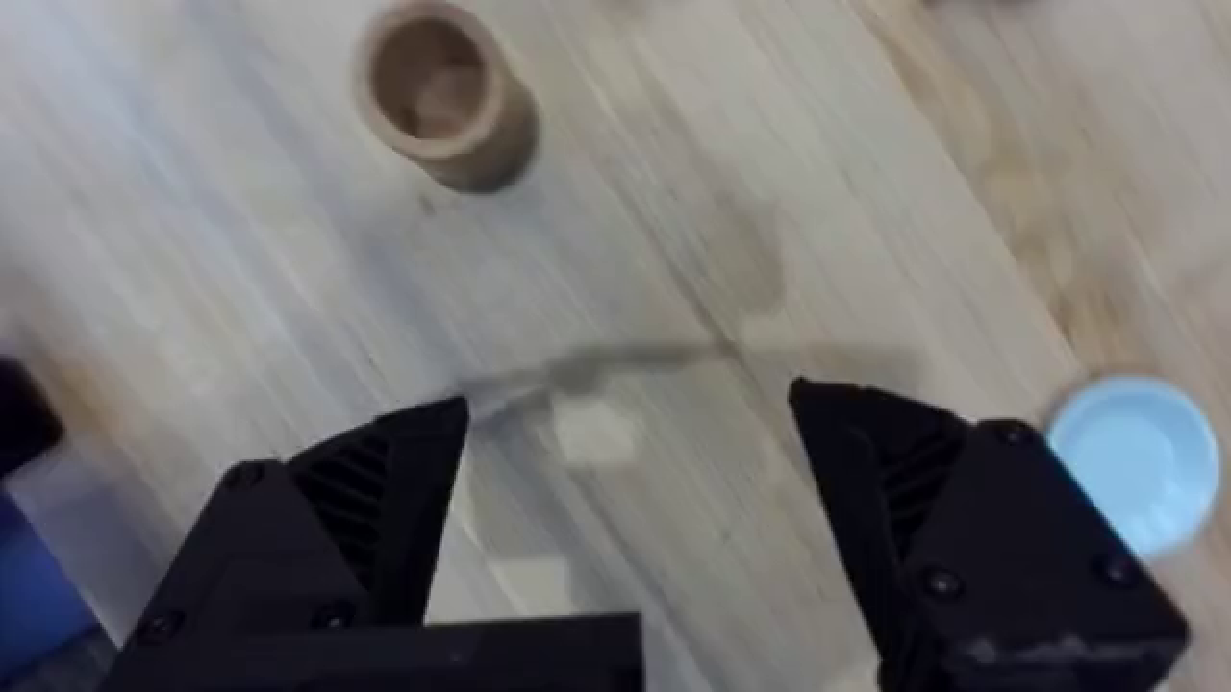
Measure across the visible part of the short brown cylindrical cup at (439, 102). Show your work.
Real size ≈ 5.5 cm
Endpoints: (381, 139), (504, 61)
Apparent size = √((504 − 381)² + (139 − 61)²) = 146 px
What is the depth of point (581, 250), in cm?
32.2
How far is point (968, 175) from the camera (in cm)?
32.1
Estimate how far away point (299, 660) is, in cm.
11.1
